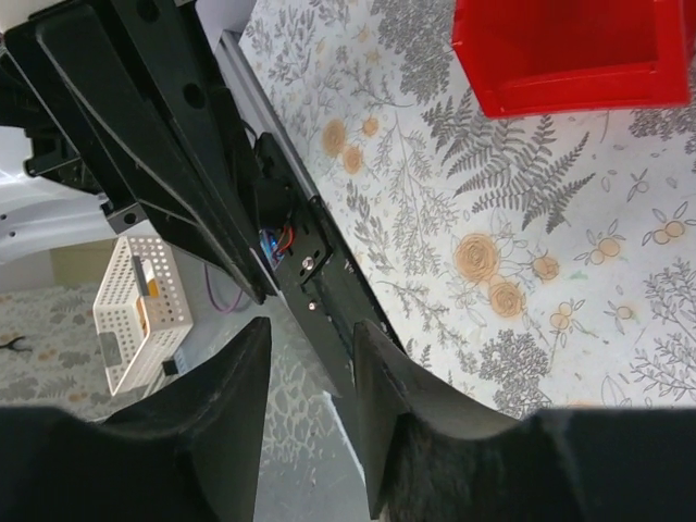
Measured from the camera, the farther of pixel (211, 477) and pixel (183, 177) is pixel (183, 177).
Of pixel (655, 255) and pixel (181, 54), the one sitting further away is pixel (655, 255).
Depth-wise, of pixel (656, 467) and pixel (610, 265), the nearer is pixel (656, 467).
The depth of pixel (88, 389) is 201 centimetres.
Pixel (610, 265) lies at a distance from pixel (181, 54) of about 29 centimetres.
